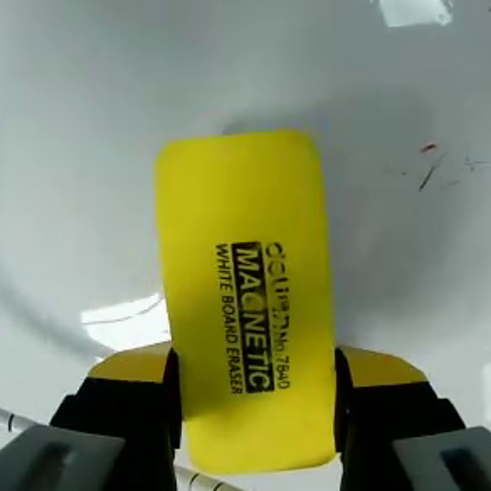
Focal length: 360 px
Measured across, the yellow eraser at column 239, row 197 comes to 1.8 inches.
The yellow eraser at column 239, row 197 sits 3.8 inches from the camera.
